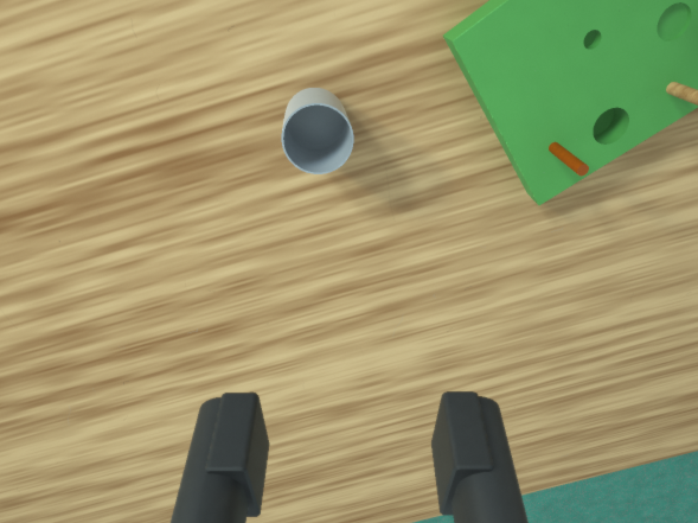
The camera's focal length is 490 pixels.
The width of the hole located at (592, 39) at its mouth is 1cm.
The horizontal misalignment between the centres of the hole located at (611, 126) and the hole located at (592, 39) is 5cm.
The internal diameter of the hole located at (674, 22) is 2cm.
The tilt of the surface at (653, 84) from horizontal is 0°.
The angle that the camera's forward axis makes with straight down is 32°.
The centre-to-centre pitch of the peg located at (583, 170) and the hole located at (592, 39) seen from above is 6cm.
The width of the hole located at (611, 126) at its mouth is 2cm.
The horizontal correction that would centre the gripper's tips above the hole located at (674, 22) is 20cm.
